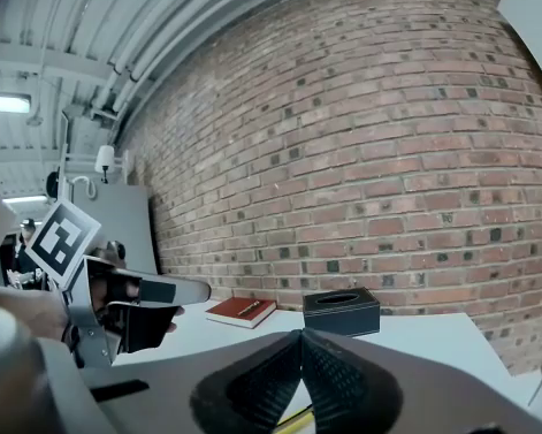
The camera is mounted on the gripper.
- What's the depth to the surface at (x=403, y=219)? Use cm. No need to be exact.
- Around 41 cm.
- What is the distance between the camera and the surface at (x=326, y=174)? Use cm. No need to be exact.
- Around 54 cm.
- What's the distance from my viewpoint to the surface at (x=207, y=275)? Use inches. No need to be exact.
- Around 34 in.
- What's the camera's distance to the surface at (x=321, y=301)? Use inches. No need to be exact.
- Around 17 in.
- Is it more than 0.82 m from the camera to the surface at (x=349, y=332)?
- No.
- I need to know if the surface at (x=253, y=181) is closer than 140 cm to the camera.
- Yes.
